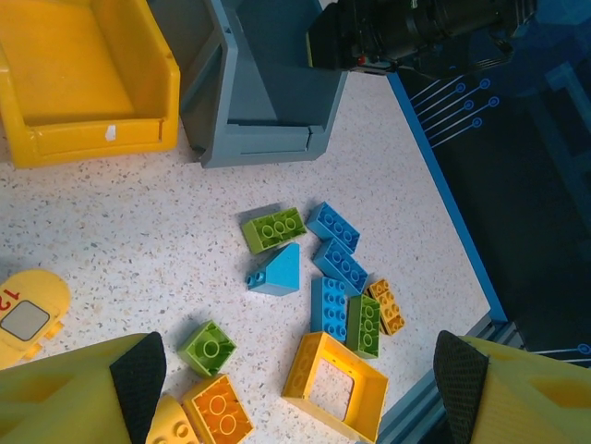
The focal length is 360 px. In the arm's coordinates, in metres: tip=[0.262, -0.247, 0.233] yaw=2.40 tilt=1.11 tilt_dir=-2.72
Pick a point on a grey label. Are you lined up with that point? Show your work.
Grey label: at (28, 310)
Going straight down, the gripper lands at: (103, 387)
Offset right in the picture ≈ -0.059 m
Offset up in the picture ≈ 0.037 m
Picture right, in the arm's axes = (cos(yaw), sin(yaw)) = (cos(2.40), sin(2.40)) = (-0.737, 0.675)
Picture up, in the arm's axes = (-sin(yaw), cos(yaw)) = (-0.675, -0.737)
Move = offset right * picture right + offset up * picture up = -0.059 * (-0.737, 0.675) + 0.037 * (-0.675, -0.737) = (0.019, -0.067) m
Target = tip + move = (0.262, -0.247) + (0.019, -0.067) = (0.281, -0.314) m
Distance to move = sqrt(0.019^2 + (-0.067)^2) = 0.070 m
Lined up (within 0.02 m)? 0.070 >= 0.02, so no
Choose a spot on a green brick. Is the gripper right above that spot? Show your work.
Green brick: at (207, 347)
Going straight down, the gripper lands at: (103, 387)
Offset right in the picture ≈ 0.068 m
Offset up in the picture ≈ 0.032 m
Picture right, in the arm's axes = (cos(yaw), sin(yaw)) = (cos(2.40), sin(2.40)) = (-0.737, 0.675)
Picture up, in the arm's axes = (-sin(yaw), cos(yaw)) = (-0.675, -0.737)
Move = offset right * picture right + offset up * picture up = 0.068 * (-0.737, 0.675) + 0.032 * (-0.675, -0.737) = (-0.072, 0.022) m
Target = tip + move = (0.262, -0.247) + (-0.072, 0.022) = (0.190, -0.225) m
Distance to move = sqrt((-0.072)^2 + 0.022^2) = 0.075 m
Lined up (within 0.02 m)? 0.075 >= 0.02, so no
